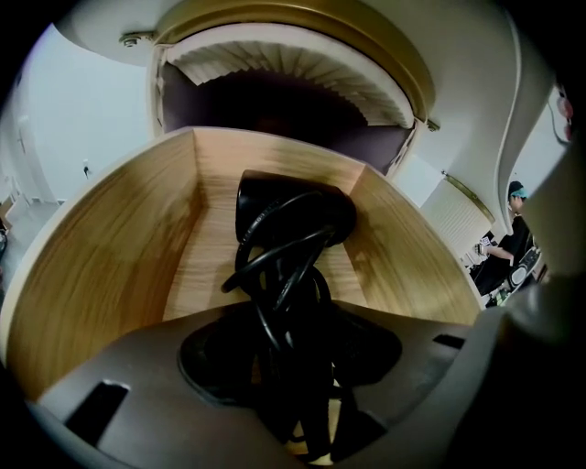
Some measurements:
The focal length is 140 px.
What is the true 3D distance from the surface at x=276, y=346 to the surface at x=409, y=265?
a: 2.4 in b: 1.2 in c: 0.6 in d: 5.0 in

d

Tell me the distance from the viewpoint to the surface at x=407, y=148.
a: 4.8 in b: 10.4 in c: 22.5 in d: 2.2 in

a

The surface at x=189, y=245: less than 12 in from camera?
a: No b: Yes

b

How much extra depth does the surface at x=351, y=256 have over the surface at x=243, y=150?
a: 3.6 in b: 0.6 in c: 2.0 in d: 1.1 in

c

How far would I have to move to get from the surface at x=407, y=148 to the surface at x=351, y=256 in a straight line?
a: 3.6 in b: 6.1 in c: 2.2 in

b

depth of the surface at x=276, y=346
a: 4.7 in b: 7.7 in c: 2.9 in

c

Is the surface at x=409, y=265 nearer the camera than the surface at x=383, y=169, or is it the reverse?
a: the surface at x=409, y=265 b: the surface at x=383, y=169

a

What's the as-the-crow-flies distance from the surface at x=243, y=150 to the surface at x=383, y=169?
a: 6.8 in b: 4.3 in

a

